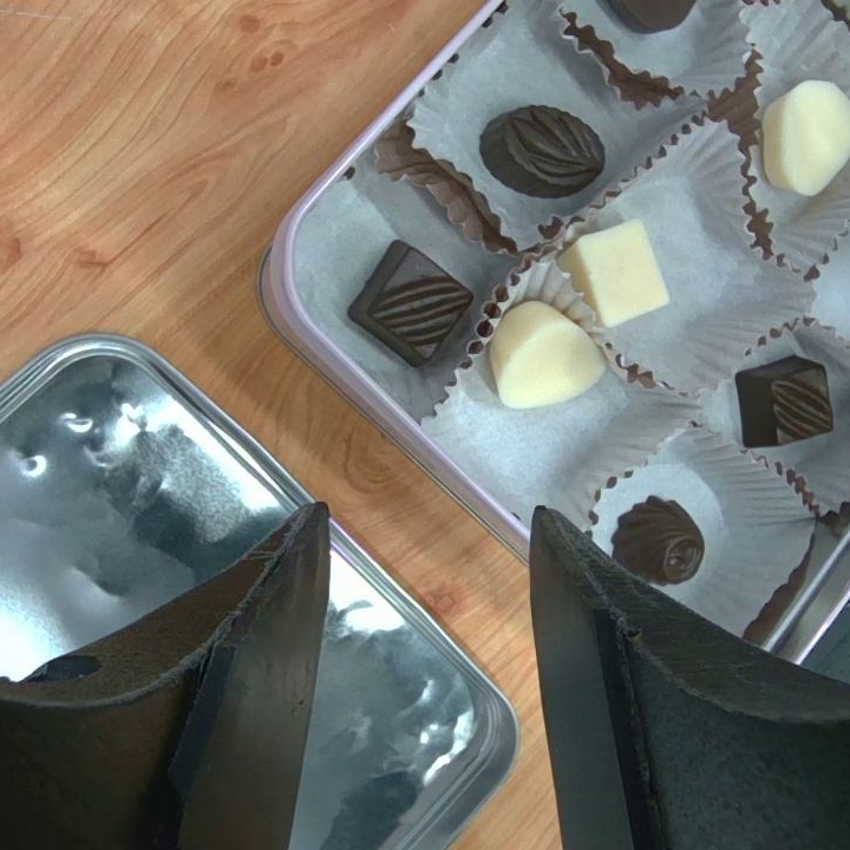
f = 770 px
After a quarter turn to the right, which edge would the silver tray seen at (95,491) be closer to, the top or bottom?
Top

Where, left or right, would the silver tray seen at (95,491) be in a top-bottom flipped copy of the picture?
Left

